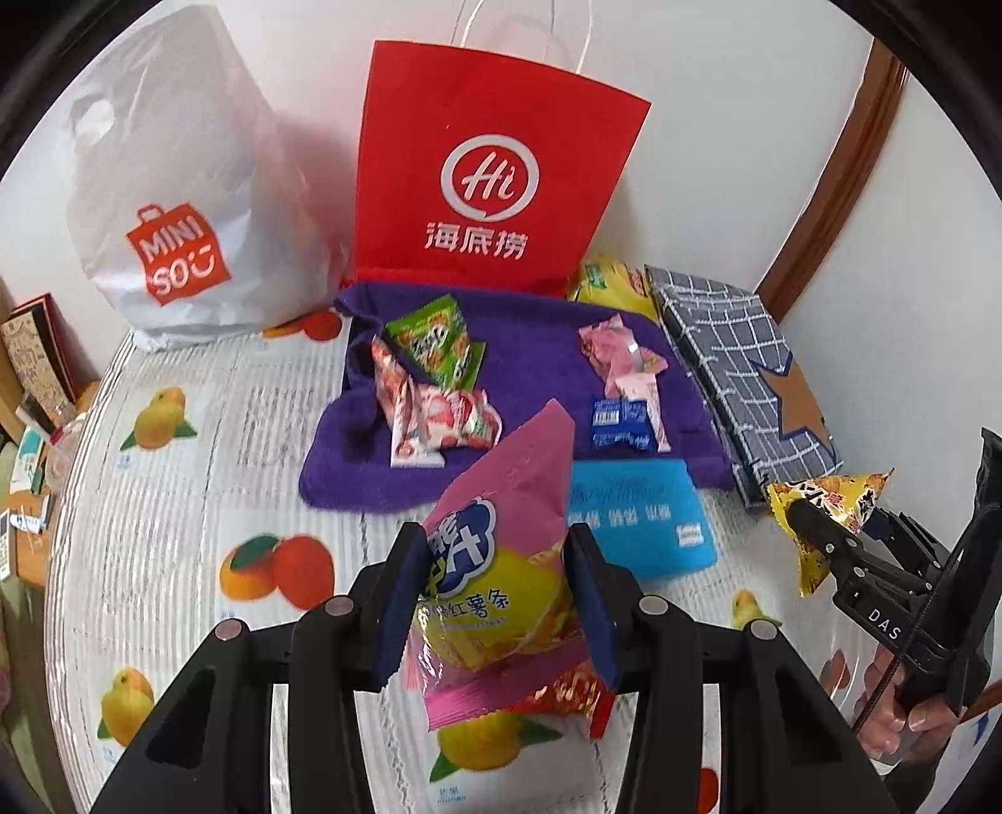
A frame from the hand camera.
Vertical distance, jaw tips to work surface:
12.6 cm.
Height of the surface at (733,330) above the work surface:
4.8 cm.
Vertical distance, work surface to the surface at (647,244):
7.8 cm.
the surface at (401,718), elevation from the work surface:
0.0 cm.
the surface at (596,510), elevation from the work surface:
6.0 cm.
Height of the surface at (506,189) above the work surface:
14.6 cm.
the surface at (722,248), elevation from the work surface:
11.6 cm.
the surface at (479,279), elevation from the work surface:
4.6 cm.
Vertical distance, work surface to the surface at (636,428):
2.9 cm.
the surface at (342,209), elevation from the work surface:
7.1 cm.
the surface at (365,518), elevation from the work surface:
0.0 cm.
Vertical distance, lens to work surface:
24.8 cm.
